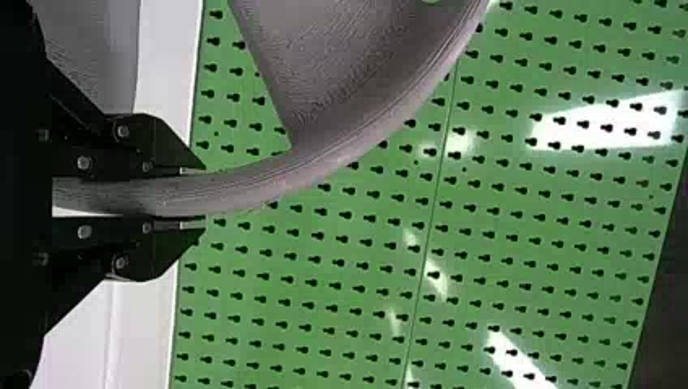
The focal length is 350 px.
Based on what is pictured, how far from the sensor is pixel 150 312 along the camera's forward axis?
65.1 cm

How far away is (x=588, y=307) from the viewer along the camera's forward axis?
2.236 ft

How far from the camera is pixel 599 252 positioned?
67.2cm

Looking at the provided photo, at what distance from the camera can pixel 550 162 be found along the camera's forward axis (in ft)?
2.125

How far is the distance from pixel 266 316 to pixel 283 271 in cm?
10.0

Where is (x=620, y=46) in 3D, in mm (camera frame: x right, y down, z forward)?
(491, -272, 619)

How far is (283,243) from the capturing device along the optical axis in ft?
2.292

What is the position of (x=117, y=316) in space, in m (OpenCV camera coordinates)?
(-0.340, 0.178, 0.516)

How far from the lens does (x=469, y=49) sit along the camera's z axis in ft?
2.017

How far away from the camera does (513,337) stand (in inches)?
27.47

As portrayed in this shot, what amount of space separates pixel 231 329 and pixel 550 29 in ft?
2.716

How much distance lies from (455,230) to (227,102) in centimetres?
50.7

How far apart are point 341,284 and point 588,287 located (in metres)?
0.483

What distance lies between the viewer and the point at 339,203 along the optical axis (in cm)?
69.0
